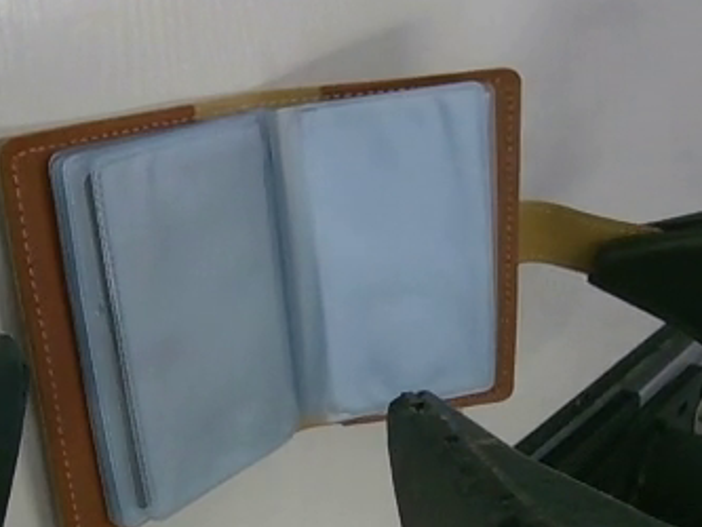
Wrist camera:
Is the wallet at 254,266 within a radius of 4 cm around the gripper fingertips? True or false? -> false
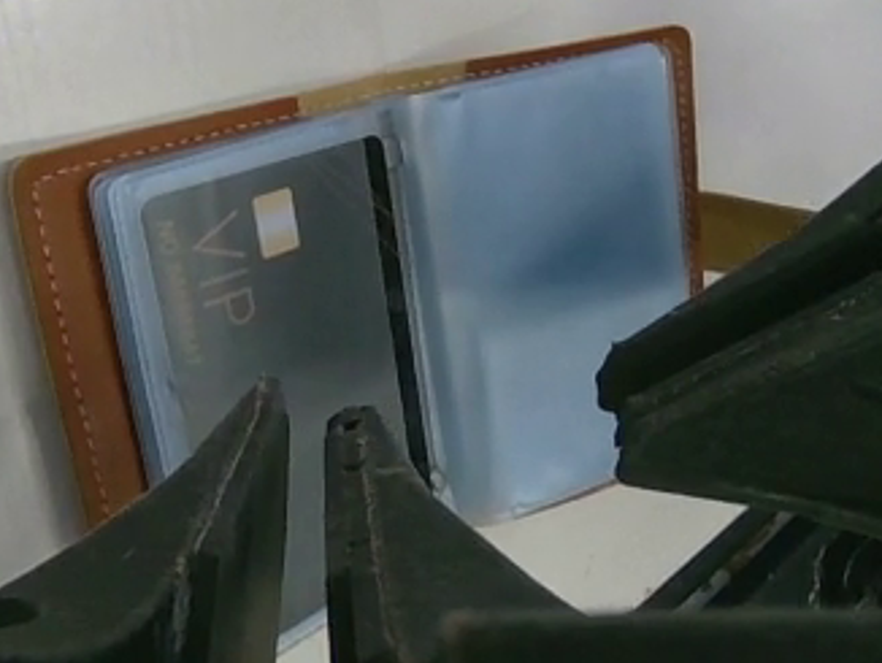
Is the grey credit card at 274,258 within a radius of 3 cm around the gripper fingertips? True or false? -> false
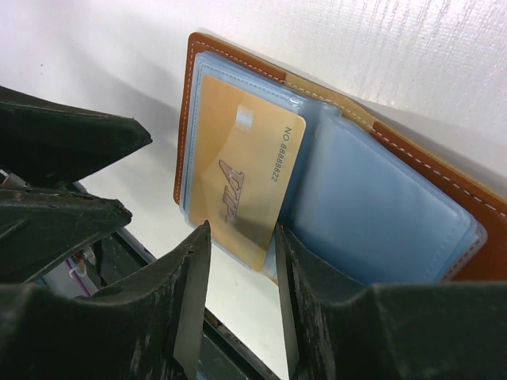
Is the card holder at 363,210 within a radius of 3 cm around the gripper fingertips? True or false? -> false
